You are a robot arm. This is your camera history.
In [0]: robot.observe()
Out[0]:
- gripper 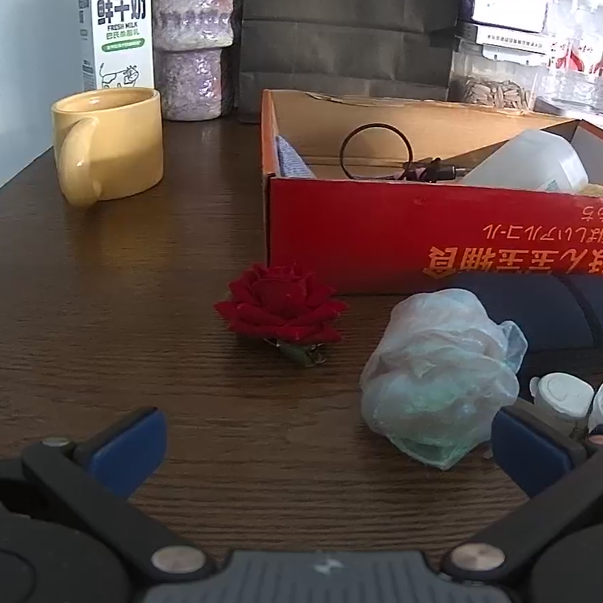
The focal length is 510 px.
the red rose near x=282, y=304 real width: 4 cm
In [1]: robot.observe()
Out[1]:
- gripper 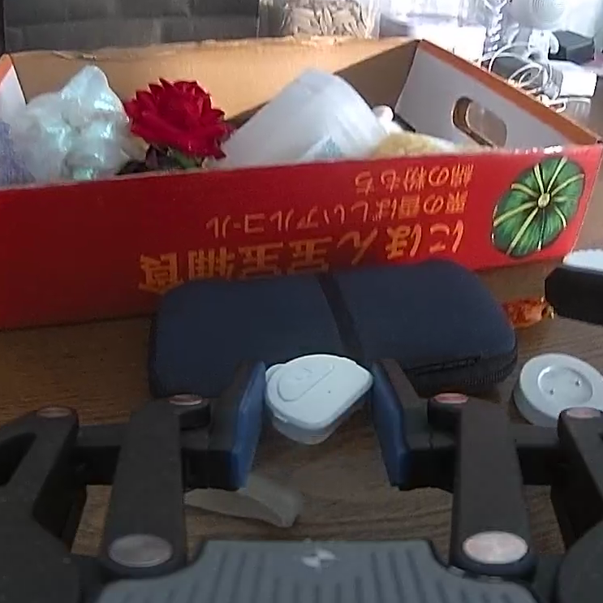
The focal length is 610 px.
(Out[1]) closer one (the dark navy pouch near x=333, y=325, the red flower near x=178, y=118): the dark navy pouch
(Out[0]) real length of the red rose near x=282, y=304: 5 cm
